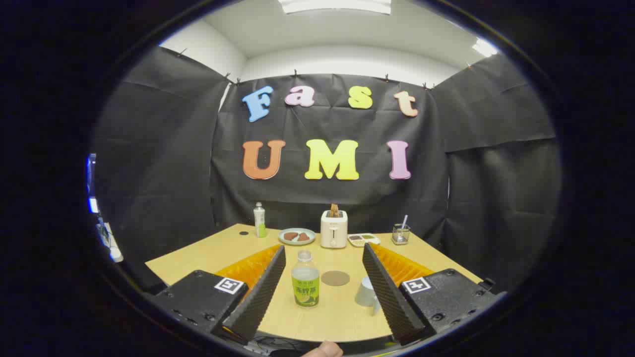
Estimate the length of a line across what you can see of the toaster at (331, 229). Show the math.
Actual span: about 12.1 cm
Edge pixels: (320, 229), (347, 229)
Span in pixels = 347 - 320 = 27 px
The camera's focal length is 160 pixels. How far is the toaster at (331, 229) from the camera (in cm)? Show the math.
Distance from the camera = focal length * actual span / span in pixels = 160 * 12.1 / 27 = 71.7 cm
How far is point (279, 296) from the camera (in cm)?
30.9
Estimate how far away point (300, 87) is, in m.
1.06
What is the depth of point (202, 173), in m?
0.89
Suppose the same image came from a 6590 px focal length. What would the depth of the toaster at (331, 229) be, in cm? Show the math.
Distance from the camera = focal length * actual span / span in pixels = 6590 * 12.1 / 27 = 2953.3 cm
